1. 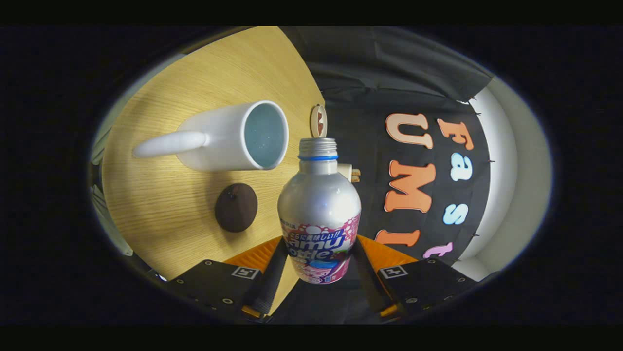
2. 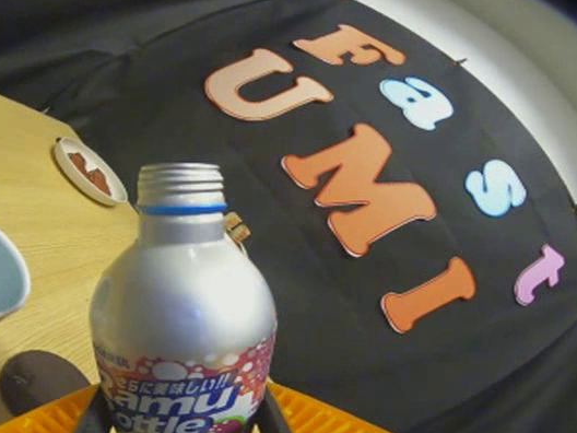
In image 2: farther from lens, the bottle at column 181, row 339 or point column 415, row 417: point column 415, row 417
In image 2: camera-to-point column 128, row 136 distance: 38.1 inches
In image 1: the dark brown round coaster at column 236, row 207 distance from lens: 8.8 inches
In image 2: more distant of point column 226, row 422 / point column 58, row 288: point column 58, row 288
